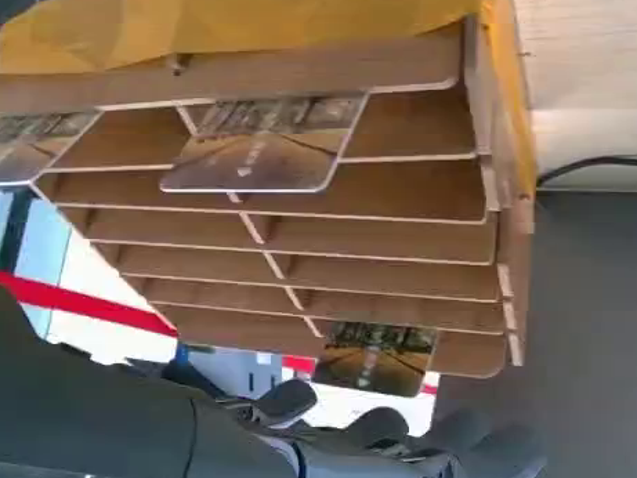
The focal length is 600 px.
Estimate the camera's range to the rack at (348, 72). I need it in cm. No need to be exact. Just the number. 17
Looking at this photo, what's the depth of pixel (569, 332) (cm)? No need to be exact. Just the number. 32
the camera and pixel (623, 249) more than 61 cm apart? no
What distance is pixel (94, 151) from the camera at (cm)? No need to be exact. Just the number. 23
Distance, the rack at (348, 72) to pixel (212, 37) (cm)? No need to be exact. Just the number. 5
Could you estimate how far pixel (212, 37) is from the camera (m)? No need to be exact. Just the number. 0.19
